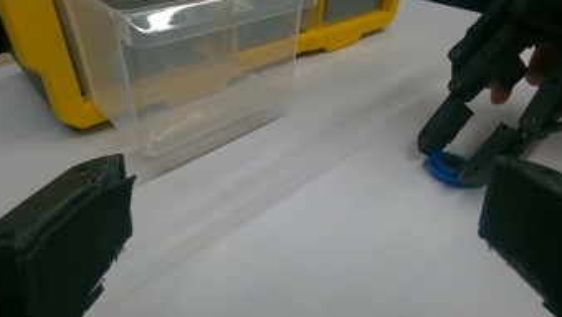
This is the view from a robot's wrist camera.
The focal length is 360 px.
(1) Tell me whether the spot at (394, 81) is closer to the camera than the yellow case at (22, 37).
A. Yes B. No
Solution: B.
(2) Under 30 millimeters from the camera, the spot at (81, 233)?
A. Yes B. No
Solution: B.
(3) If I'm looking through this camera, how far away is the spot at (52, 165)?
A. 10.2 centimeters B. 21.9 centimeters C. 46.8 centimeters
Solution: B.
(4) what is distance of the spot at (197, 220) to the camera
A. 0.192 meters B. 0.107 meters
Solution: A.
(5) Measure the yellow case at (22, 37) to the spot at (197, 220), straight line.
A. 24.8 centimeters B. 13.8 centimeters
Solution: B.
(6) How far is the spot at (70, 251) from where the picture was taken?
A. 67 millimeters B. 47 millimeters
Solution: A.
